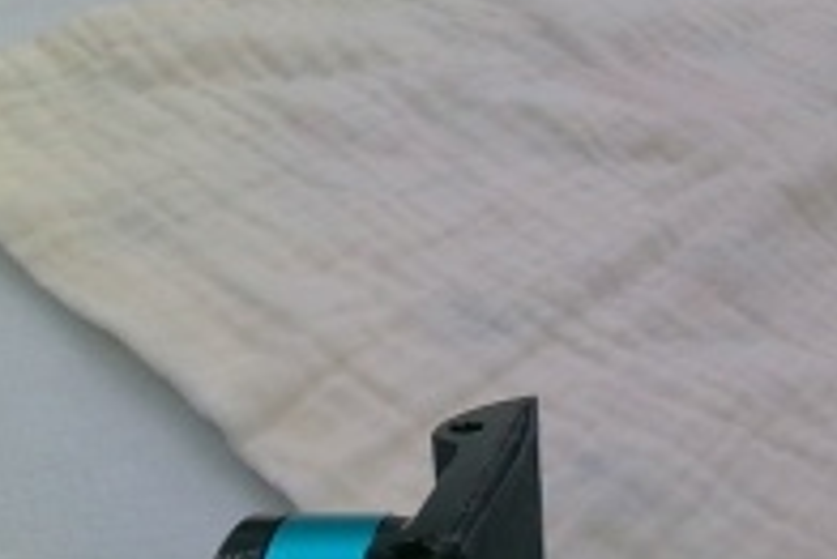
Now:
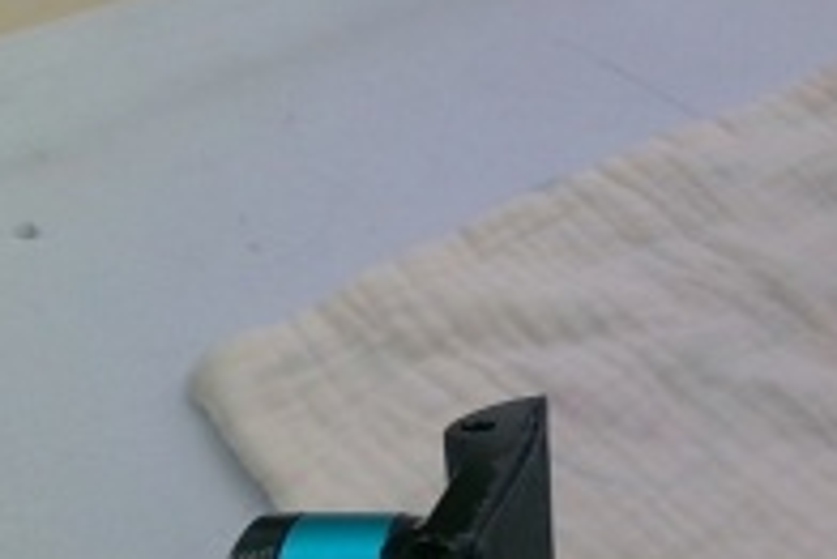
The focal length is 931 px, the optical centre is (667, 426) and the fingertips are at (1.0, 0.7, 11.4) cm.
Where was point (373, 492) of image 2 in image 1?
[81, 198]
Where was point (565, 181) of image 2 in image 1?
out of view
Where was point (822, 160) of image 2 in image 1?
out of view
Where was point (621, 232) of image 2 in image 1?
out of view
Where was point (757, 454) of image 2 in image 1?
[509, 168]
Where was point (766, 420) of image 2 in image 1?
[522, 138]
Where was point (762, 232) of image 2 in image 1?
out of view
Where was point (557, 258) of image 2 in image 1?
[316, 7]
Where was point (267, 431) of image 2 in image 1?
out of view
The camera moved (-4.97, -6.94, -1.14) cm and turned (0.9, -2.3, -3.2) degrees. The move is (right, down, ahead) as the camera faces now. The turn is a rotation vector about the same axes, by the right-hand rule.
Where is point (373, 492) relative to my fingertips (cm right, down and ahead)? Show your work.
In image 1: (81, 198)
Lens distortion: small
With the camera's turn undone = (81, 198) rotated by (-0.9, 2.3, 3.2) degrees = (147, 188)
Disparity in y = 188 − 492 = -304 px
Pixels from centre = 188 − 426 = -238 px
Depth = (focal length × move down − pixels from centre × move ahead) ÷ disparity = (931 × (-6.94) − (-238) × (-1.14)) ÷ (-304) = (-6461.14 − 271.32) ÷ (-304) = -6732.46 ÷ (-304) = 22.1 cm
Right of the camera = (x − centre x) × depth ÷ focal length = (373 − 667) × 22.1 ÷ 931 = -7.0 cm
Down from the camera = (y − centre y) × depth ÷ focal length = (492 − 426) × 22.1 ÷ 931 = 1.6 cm
From the fingertips = (right, down, depth) − fingertips = (-7.0, 1.6, 22.1) − (1.0, 0.7, 11.4) = (-8.0, 0.9, 10.7) cm
Would the fingertips close on that exact spot? no
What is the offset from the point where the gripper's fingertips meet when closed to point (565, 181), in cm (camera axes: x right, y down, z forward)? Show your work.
In image 1: out of view, so can't triangulate
Depth by eye ≈ 29.8 cm
Right of the camera = (x − centre x) × depth ÷ focal length = (565 − 667) × 29.8 ÷ 931 = -3.3 cm
Down from the camera = (y − centre y) × depth ÷ focal length = (181 − 426) × 29.8 ÷ 931 = -7.8 cm
From the fingertips = (right, down, depth) − fingertips = (-3.3, -7.8, 29.8) − (1.0, 0.7, 11.4) = (-4.3, -8.5, 18.4) cm
Would the fingertips close on that exact spot? no
